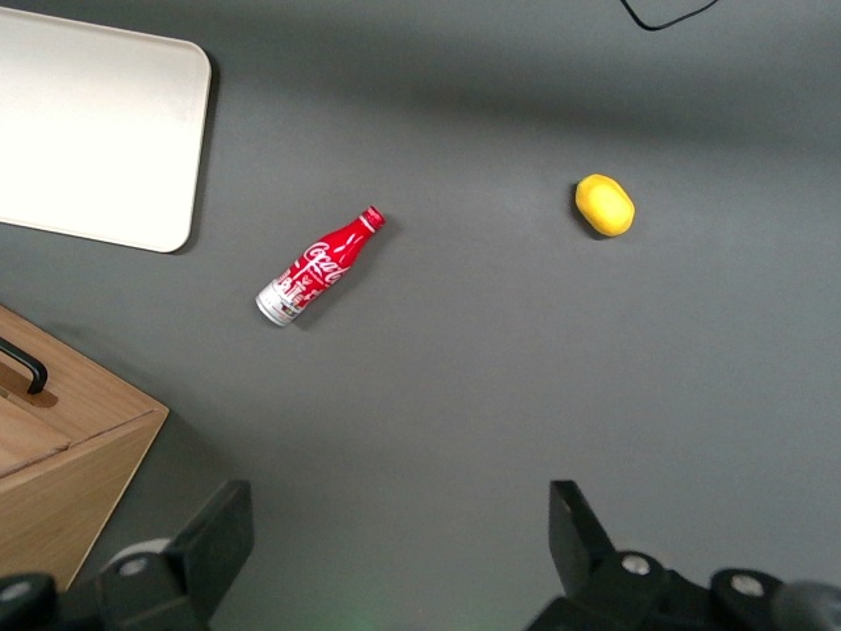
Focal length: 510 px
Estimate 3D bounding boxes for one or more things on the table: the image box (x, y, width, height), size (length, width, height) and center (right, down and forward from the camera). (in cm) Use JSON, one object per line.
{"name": "yellow lemon", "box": [576, 174, 59, 63], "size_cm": [7.9, 5.4, 4.5], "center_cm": [22.6, -13.6, 62.5]}

